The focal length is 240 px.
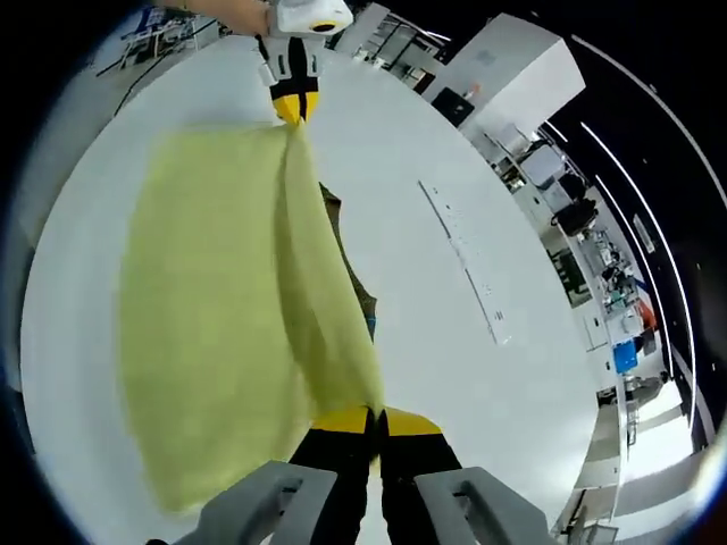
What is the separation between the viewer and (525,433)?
249 millimetres

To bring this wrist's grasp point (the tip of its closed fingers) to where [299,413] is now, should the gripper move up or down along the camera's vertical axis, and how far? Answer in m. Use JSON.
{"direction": "down", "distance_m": 0.020}

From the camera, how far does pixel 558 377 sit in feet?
1.21

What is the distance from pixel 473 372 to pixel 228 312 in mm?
244

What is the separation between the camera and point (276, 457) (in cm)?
11.4

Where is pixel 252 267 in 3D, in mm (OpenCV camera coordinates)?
(-86, -20, 157)

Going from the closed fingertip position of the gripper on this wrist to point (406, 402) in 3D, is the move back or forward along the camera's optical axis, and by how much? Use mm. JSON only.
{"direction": "forward", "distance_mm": 61}

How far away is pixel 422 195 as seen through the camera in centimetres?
35.8

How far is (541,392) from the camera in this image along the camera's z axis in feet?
1.01

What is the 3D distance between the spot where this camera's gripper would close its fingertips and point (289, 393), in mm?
65

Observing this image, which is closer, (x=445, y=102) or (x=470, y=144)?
(x=470, y=144)

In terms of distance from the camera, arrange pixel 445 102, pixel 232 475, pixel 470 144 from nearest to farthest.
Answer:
pixel 232 475, pixel 470 144, pixel 445 102

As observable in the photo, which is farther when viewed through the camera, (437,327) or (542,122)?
(542,122)

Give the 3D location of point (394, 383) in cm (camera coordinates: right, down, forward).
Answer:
(1.8, 7.4, 19.2)

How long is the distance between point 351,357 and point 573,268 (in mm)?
3308

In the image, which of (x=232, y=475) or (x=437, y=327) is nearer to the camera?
(x=232, y=475)

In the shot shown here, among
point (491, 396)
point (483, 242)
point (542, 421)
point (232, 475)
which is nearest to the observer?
point (232, 475)

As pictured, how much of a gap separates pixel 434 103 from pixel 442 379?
2.89 meters

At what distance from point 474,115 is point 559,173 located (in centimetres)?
109.0

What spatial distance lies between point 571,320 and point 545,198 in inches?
68.93

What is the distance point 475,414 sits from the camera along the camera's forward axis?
21.9 centimetres

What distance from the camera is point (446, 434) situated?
193 mm

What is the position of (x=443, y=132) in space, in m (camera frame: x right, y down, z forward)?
(0.257, -0.593, 0.699)

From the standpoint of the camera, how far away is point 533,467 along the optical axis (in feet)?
0.76

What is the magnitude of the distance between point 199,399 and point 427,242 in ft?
0.97

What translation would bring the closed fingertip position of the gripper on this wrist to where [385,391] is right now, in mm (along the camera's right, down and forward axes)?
(-1, 23, 57)

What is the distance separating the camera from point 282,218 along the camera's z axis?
0.604ft
